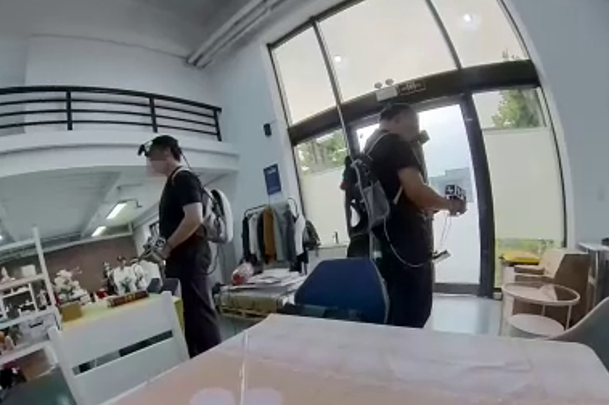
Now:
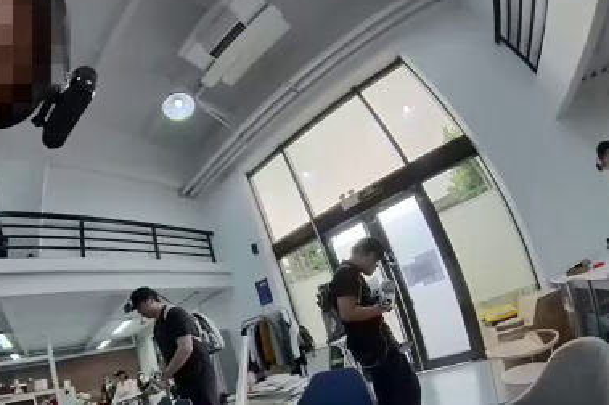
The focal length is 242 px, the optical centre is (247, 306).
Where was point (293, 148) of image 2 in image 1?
[327, 24]
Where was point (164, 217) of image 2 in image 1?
[165, 88]
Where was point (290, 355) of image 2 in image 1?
[291, 251]
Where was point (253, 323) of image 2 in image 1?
[256, 213]
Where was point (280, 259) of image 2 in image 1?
[295, 145]
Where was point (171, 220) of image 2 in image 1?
[173, 92]
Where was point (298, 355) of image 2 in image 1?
[300, 252]
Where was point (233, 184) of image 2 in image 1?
[250, 54]
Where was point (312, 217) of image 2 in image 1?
[339, 102]
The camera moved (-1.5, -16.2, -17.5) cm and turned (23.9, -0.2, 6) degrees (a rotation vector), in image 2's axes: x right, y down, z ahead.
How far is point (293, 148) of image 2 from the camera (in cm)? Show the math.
Match in image 1: (327, 24)
Lens distortion: too large to triangulate
Estimated depth ≈ 401.9 cm
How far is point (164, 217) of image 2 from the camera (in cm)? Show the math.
Match in image 1: (165, 88)
Lens distortion: too large to triangulate
Estimated depth ≈ 450.2 cm
